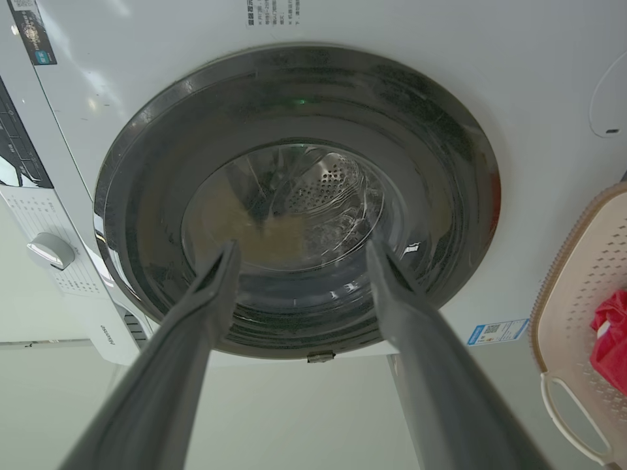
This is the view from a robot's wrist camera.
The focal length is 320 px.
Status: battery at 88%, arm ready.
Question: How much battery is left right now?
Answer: 88%

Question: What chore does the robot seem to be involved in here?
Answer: Doing the laundry

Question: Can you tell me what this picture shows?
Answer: A two-fingered gripper is in front of a white washing machine with a round glass door, with a pale pink basket holding something red off to the side.

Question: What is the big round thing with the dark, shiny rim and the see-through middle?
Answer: It is the door of a front-loading washing machine.

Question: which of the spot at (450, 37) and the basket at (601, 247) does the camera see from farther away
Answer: basket at (601, 247)

